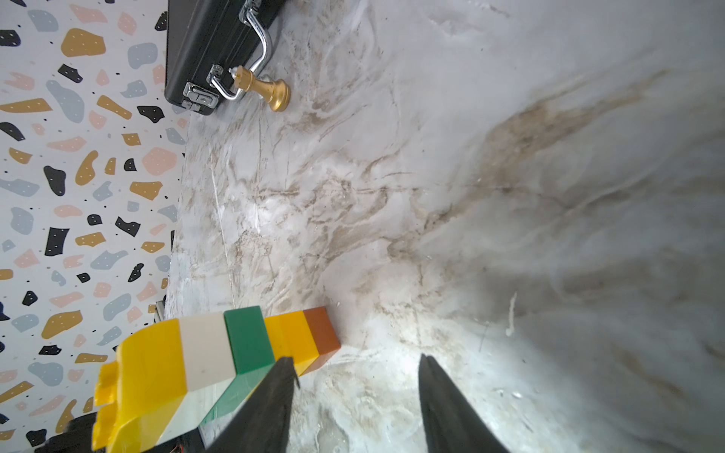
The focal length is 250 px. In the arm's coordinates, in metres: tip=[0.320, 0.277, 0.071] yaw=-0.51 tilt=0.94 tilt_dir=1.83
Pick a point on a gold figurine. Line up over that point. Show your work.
Gold figurine: at (263, 88)
Where the gripper would land: (431, 340)
Gap right in the image ~ -0.143 m
Gap up in the image ~ 0.189 m
Image right, in the arm's axes = (cos(yaw), sin(yaw)) = (cos(-0.51), sin(-0.51)) = (0.873, -0.488)
Image up, in the arm's axes = (-sin(yaw), cos(yaw)) = (0.488, 0.873)
Move = gap right * image right + gap up * image up = -0.143 * (0.873, -0.488) + 0.189 * (0.488, 0.873) = (-0.033, 0.235) m
New position = tip + move = (0.320, 0.277) + (-0.033, 0.235) = (0.287, 0.512) m
Length of the move = sqrt((-0.033)**2 + 0.235**2) = 0.237 m
Lined up already (within 0.02 m)? 0.237 >= 0.02, so no
